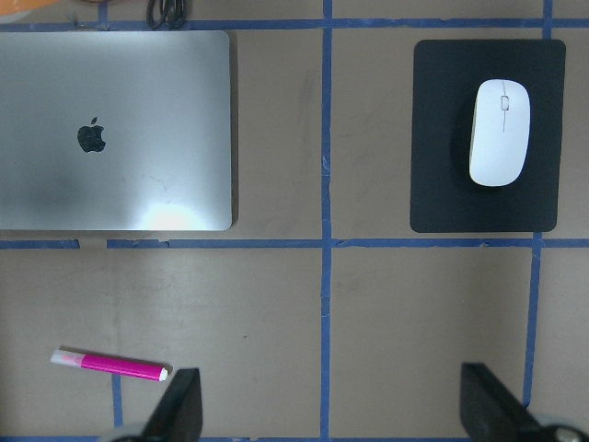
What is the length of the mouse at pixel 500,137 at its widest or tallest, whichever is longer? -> 110 millimeters.
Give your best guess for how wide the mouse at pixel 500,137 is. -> 59 millimeters.
